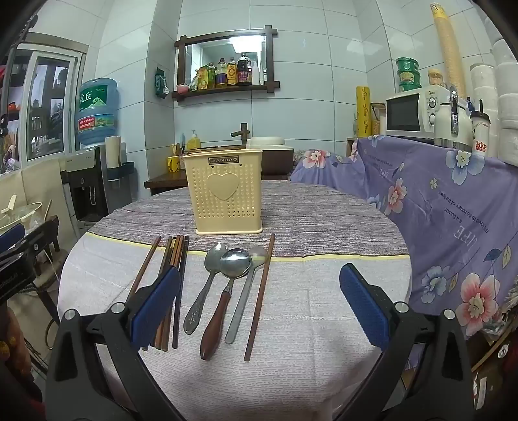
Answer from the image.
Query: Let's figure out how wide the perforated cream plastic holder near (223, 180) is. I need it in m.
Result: Best guess: 0.131 meters.
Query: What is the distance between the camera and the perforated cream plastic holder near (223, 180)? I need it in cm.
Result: That's 34.2 centimeters.
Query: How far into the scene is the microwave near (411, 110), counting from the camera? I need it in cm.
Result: That's 65.7 centimeters.
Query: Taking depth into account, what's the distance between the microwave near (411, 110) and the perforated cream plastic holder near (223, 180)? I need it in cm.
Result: Somewhere around 94.8 centimeters.
